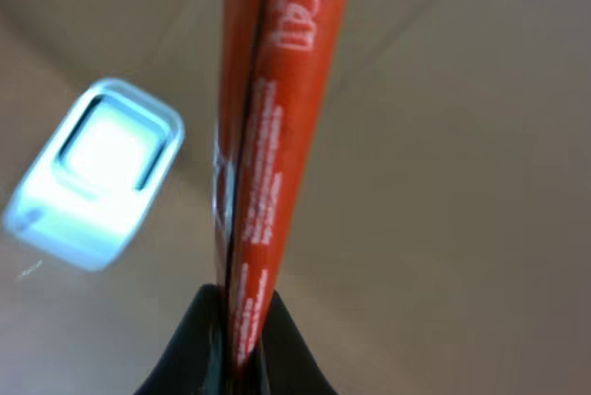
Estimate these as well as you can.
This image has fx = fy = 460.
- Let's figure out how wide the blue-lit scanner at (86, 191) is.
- 91mm
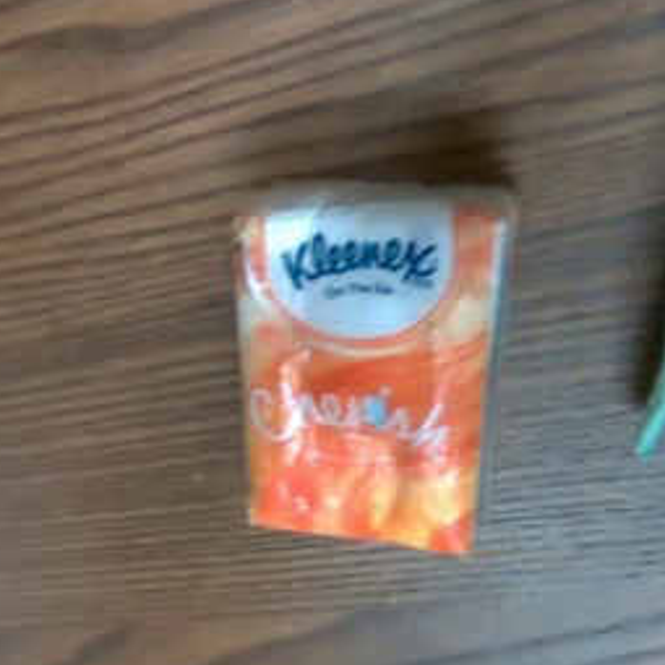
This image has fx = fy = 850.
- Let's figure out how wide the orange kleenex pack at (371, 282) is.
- 49mm
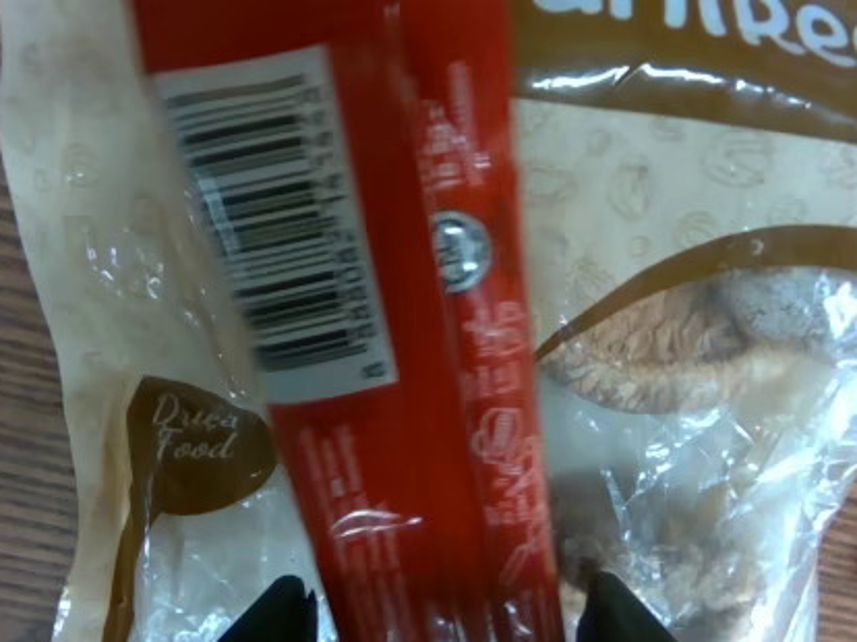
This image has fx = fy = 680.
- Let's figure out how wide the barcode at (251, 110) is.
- 14mm
